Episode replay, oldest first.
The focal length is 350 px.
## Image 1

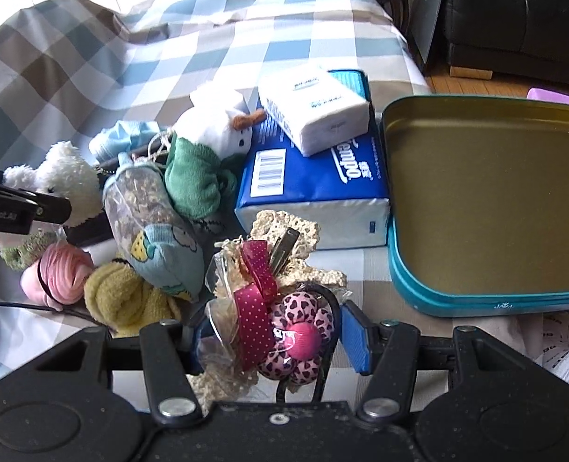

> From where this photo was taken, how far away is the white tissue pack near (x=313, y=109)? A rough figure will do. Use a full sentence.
The estimated depth of the white tissue pack near (x=313, y=109) from the camera is 208mm.
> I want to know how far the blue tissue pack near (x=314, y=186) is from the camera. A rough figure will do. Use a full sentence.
The z-distance from the camera to the blue tissue pack near (x=314, y=186) is 211mm.
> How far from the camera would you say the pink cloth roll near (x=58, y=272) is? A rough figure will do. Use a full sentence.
Seen from the camera, the pink cloth roll near (x=58, y=272) lies at a depth of 236mm.
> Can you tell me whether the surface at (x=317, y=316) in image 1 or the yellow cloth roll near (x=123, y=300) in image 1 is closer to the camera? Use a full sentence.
Of the surface at (x=317, y=316) in image 1 and the yellow cloth roll near (x=123, y=300) in image 1, nearest the camera position is the surface at (x=317, y=316) in image 1.
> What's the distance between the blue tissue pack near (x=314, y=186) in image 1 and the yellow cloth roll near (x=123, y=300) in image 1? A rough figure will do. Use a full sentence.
The actual distance between the blue tissue pack near (x=314, y=186) in image 1 and the yellow cloth roll near (x=123, y=300) in image 1 is close to 145mm.
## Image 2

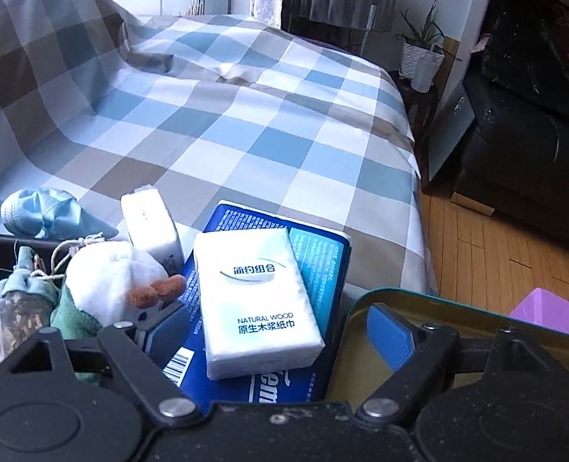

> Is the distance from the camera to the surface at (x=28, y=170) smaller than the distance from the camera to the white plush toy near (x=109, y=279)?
no
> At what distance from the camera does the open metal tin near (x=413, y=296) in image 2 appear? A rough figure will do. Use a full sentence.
The open metal tin near (x=413, y=296) in image 2 is at a depth of 237mm.
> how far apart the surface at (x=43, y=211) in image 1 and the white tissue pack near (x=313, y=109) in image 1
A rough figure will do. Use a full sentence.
The Euclidean distance from the surface at (x=43, y=211) in image 1 to the white tissue pack near (x=313, y=109) in image 1 measures 179mm.
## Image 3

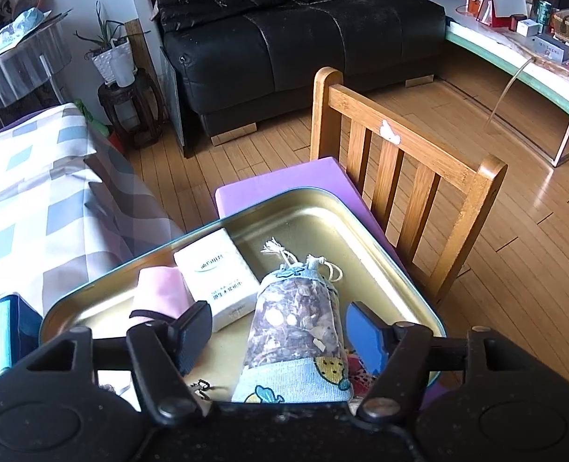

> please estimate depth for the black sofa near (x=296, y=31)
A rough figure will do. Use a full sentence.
In this image, the depth of the black sofa near (x=296, y=31) is roughly 891mm.
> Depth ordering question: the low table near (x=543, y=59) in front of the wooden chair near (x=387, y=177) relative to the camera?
no
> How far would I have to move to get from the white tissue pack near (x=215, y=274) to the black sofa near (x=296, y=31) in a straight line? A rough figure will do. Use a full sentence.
Taking depth into account, the white tissue pack near (x=215, y=274) and the black sofa near (x=296, y=31) are 876mm apart.
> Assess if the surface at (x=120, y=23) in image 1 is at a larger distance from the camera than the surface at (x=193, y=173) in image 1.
yes
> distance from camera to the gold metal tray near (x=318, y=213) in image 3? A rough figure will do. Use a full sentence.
The camera sees the gold metal tray near (x=318, y=213) in image 3 at a depth of 318mm.
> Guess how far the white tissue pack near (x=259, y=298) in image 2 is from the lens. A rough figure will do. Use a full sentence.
The depth of the white tissue pack near (x=259, y=298) in image 2 is 155mm.
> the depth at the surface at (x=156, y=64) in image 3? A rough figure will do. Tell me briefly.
The surface at (x=156, y=64) in image 3 sits 1067mm from the camera.
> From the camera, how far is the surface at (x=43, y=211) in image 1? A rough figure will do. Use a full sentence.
The photo places the surface at (x=43, y=211) in image 1 at a depth of 175mm.
